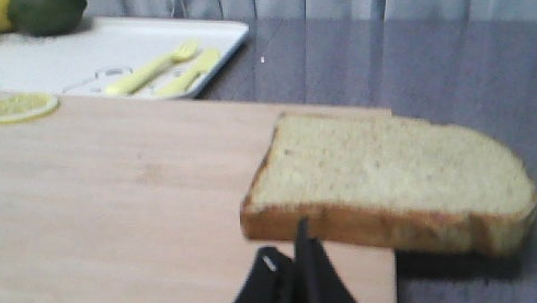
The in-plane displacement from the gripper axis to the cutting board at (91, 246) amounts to 0.095 m to the left and 0.069 m down.
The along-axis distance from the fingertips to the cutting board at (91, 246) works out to 0.127 m.
